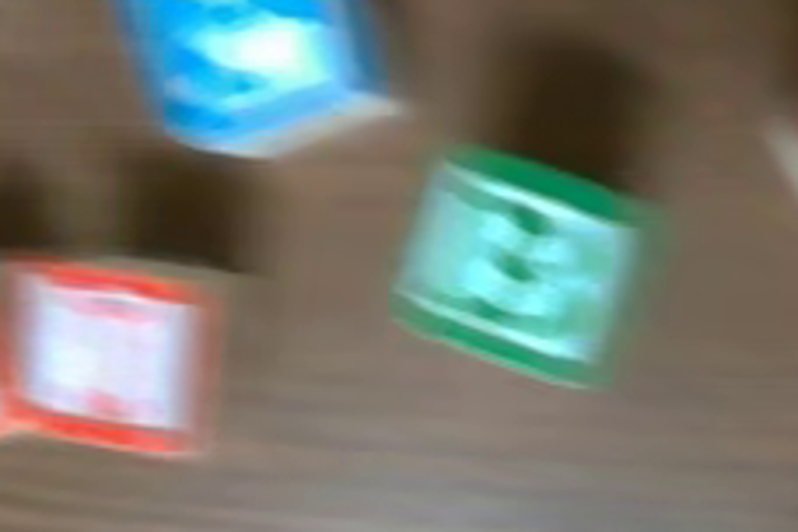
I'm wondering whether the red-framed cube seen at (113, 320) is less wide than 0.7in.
no
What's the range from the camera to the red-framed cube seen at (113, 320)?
19.0cm
